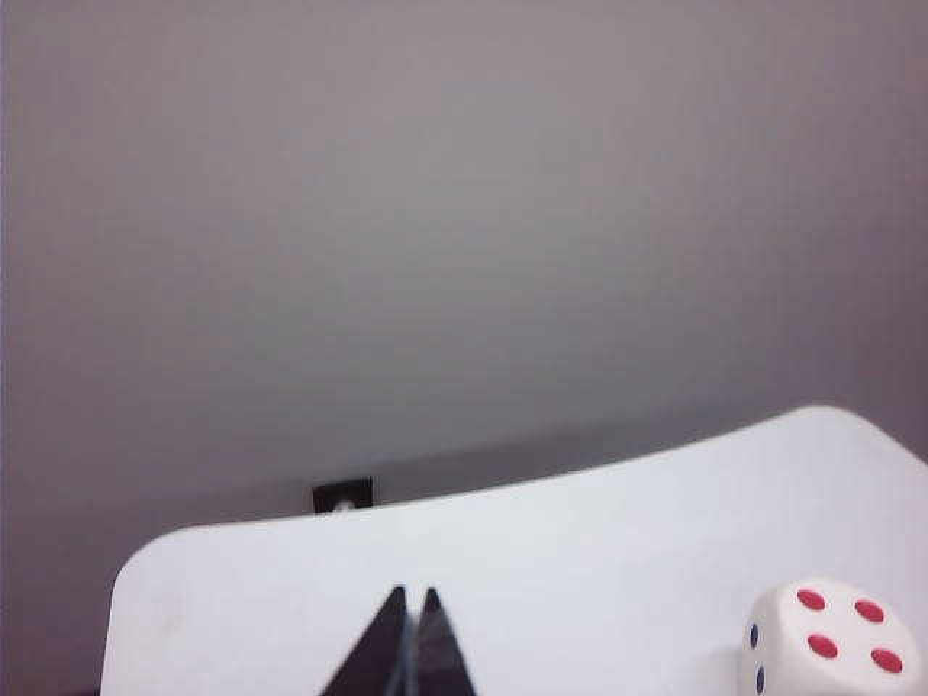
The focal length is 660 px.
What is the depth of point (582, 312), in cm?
93.0
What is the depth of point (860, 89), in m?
0.881
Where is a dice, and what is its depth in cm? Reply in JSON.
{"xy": [819, 637], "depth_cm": 36.9}
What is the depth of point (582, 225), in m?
0.856
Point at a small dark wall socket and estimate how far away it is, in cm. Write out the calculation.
Location: (340, 496)
Opposite edges: (313, 500), (371, 492)
Size in the image = sqrt((371 - 313)^2 + (500 - 492)^2) = 59 px
Real size ≈ 8.3 cm
Depth = focal length * real size / size in the image = 660 * 8.3 / 59 = 92.8 cm
